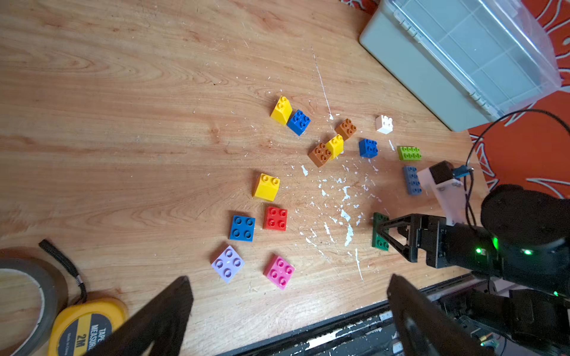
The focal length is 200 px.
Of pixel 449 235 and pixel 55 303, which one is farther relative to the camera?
pixel 449 235

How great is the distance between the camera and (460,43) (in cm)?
43.2

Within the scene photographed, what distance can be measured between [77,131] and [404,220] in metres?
0.48

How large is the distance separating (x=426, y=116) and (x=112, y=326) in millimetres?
746

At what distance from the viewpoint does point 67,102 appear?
0.856 feet

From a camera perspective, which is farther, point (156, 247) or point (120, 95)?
point (120, 95)

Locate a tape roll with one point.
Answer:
(18, 296)

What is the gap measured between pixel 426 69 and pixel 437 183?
328mm

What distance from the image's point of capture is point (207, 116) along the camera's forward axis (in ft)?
1.07

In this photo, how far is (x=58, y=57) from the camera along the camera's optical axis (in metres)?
0.27

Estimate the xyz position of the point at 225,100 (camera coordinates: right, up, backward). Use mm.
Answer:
(-109, 117, -347)

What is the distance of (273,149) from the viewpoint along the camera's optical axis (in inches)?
14.02

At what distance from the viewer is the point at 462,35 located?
1.384 feet

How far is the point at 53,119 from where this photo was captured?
0.822 feet

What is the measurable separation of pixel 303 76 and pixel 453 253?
392 millimetres

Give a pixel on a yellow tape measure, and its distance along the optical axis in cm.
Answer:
[83, 330], 19.8 cm

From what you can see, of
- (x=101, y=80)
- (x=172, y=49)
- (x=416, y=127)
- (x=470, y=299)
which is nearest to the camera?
(x=101, y=80)

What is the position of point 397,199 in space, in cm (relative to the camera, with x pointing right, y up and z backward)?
(24.2, -5.6, -43.8)

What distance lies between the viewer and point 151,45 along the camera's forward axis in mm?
324
